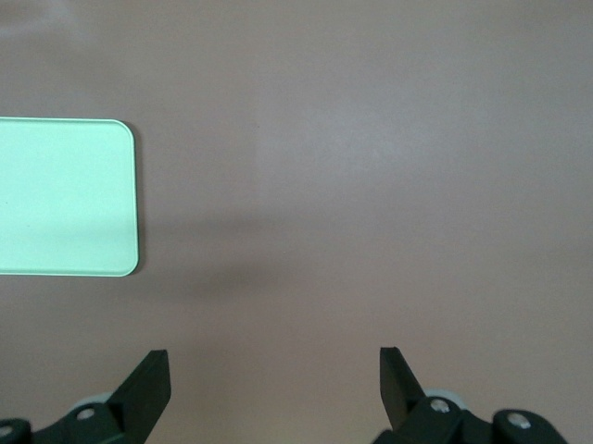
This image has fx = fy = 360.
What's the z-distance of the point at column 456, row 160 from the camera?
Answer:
598 mm
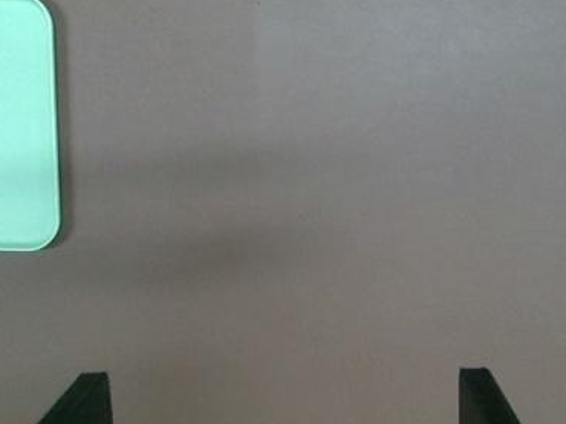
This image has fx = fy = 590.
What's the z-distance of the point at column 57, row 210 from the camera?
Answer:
639 mm
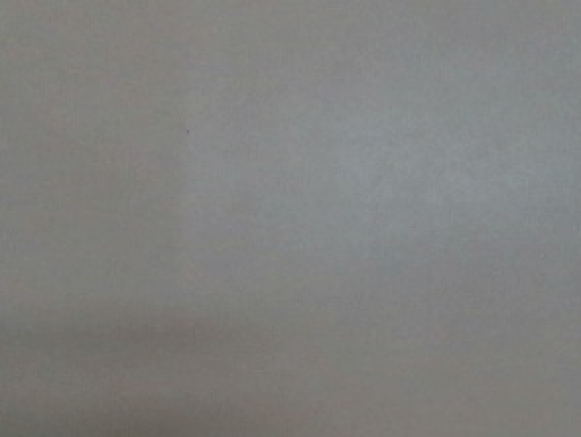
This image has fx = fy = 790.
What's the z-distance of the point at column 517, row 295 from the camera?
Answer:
621 mm
